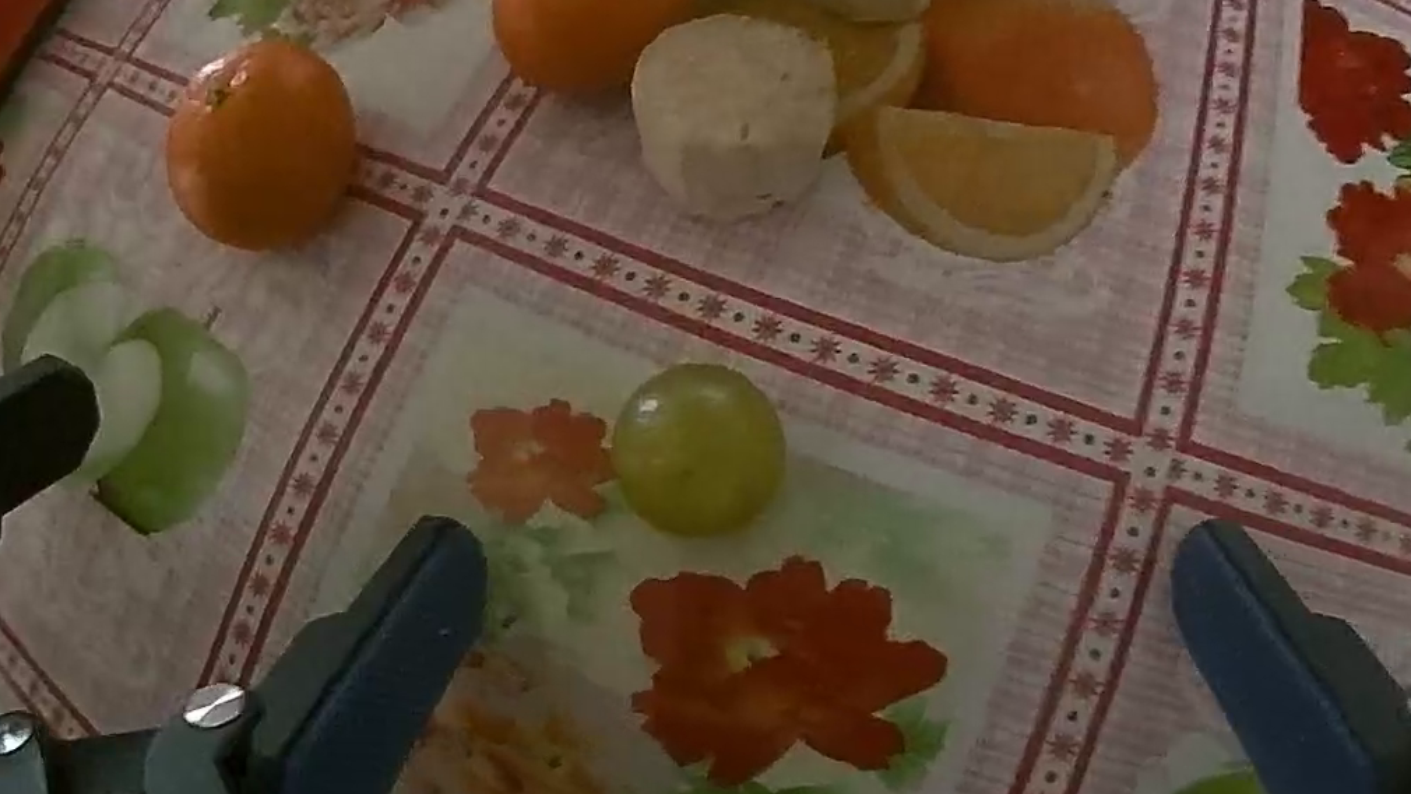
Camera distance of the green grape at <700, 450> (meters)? About 0.10 meters from the camera.
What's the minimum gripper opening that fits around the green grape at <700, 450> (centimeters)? Probably around 2 centimeters.
